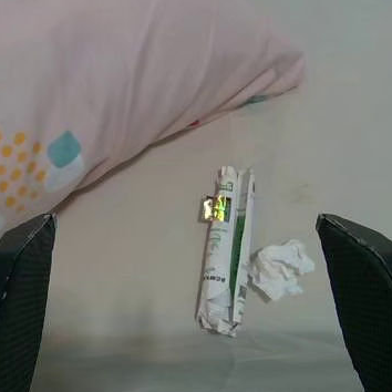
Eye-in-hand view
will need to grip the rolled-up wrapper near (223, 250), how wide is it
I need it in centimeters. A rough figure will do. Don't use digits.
three centimetres

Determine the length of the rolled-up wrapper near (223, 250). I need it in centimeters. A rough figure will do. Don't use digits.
fourteen centimetres

